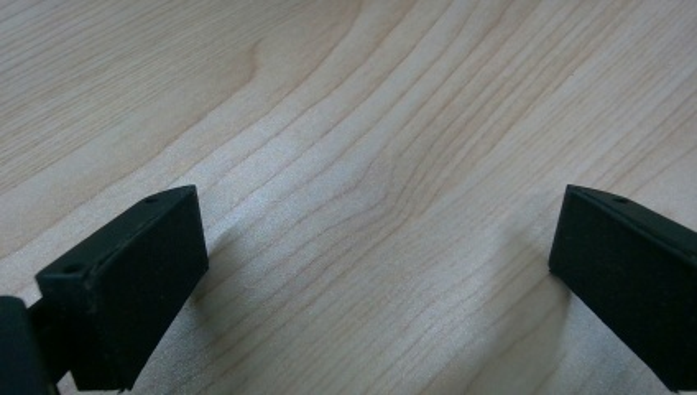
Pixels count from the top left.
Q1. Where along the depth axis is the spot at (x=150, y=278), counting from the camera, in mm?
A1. about 68 millimetres

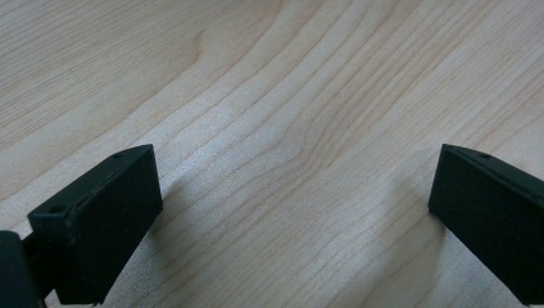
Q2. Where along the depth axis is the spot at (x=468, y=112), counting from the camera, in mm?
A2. about 116 millimetres

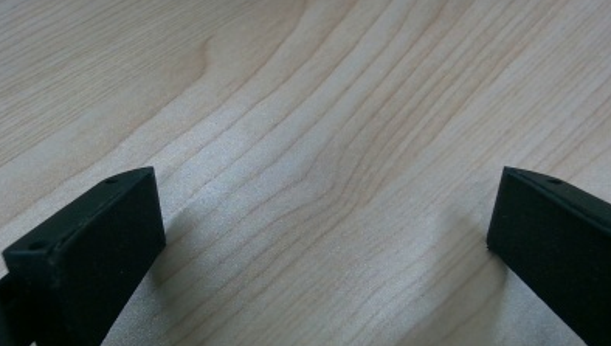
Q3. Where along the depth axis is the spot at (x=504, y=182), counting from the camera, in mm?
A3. about 81 millimetres

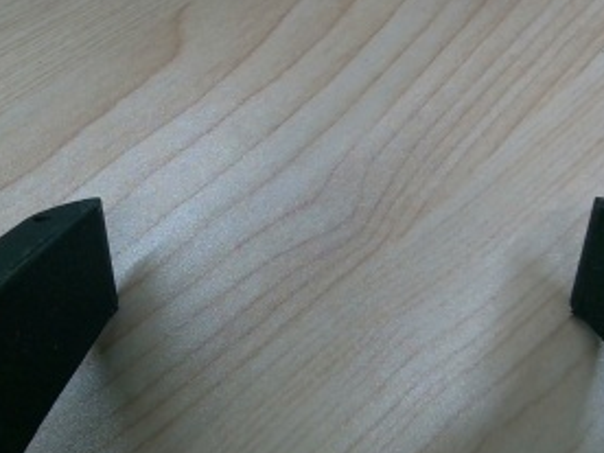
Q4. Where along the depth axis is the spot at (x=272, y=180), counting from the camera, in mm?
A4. about 111 millimetres

